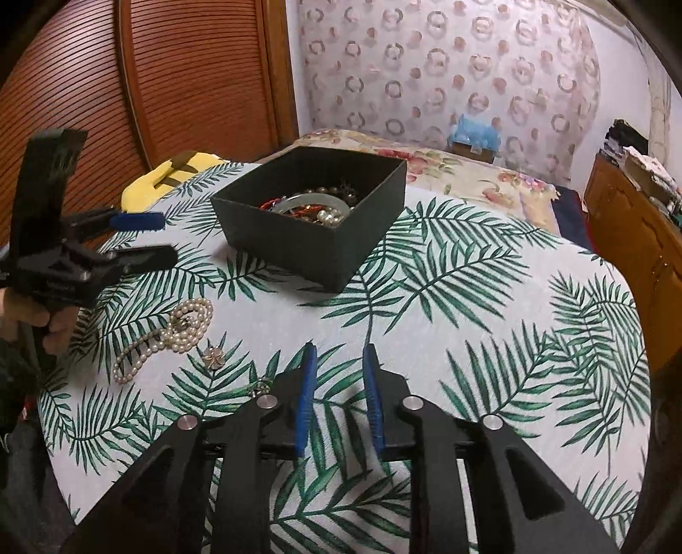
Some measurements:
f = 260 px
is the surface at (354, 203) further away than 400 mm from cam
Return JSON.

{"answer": false}

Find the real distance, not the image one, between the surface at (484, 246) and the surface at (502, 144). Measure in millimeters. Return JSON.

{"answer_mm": 1882}

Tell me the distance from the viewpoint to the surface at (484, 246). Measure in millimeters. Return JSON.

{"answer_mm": 212}

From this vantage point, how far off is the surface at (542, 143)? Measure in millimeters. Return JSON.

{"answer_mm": 1224}

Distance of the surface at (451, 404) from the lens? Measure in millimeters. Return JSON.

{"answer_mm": 127}

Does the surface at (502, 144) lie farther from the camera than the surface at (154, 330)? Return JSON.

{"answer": true}

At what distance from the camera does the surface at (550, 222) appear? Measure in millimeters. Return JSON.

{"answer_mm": 726}

